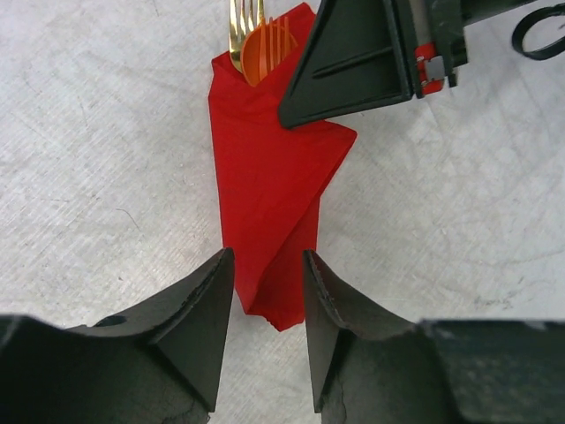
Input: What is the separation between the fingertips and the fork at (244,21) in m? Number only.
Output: 0.178
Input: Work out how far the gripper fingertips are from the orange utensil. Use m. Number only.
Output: 0.153
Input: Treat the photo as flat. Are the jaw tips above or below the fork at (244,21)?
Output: below
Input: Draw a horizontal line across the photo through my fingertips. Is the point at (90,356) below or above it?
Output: below
